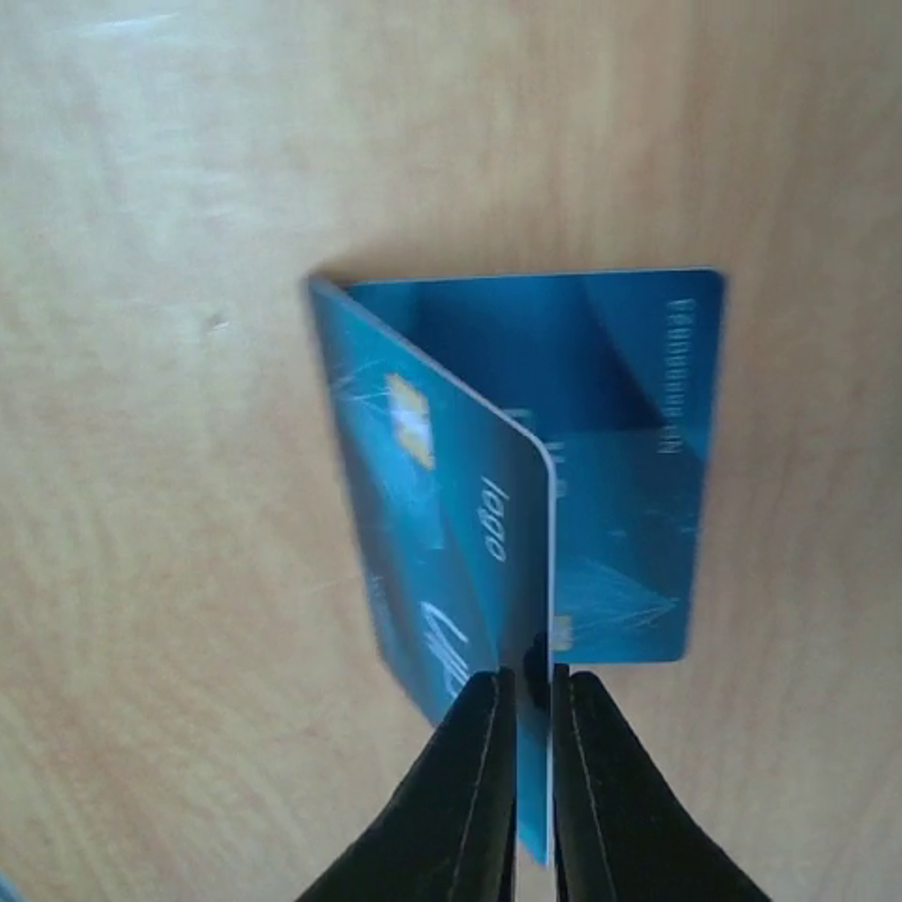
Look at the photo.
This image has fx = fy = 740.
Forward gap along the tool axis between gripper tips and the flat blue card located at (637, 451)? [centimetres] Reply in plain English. The forward distance from the fingertips along the approach axis to the flat blue card located at (637, 451) is 4 centimetres.
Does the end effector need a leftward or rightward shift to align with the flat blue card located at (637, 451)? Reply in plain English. Measured against the claw, the flat blue card located at (637, 451) lies right.
